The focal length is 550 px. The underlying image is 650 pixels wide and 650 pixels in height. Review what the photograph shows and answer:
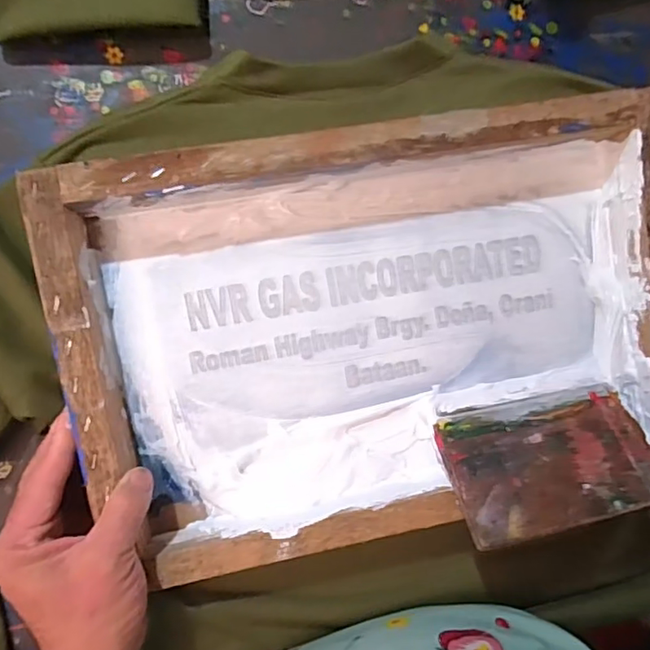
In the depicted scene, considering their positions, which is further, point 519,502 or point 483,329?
point 483,329

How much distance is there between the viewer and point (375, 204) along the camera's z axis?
413mm

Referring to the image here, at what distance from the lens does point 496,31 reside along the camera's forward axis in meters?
0.451

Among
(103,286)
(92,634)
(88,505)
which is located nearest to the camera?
(92,634)

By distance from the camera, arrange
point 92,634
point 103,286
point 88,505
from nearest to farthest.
point 92,634 < point 88,505 < point 103,286

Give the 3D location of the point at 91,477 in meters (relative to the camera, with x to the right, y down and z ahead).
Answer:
(-0.150, 0.100, 0.351)

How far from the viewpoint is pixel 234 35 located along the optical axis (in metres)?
0.423

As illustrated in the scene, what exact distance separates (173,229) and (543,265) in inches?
10.93

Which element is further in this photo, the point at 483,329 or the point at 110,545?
the point at 483,329

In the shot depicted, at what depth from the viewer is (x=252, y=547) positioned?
14.26 inches

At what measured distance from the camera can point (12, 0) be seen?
38.7 cm

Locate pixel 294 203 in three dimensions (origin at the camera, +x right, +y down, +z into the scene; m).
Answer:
(-0.021, -0.084, 0.404)

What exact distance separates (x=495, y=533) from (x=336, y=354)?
165mm

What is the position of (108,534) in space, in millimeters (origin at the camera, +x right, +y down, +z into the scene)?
(-128, 126, 320)

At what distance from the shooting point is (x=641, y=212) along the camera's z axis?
0.402 meters

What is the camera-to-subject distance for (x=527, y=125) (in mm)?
384

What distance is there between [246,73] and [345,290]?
16.2 centimetres

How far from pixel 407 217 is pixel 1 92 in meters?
0.299

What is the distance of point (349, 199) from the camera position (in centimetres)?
41.0

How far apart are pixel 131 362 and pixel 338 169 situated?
0.194 metres

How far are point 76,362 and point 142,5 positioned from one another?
24.9 cm

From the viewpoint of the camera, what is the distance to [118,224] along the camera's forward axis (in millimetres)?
392
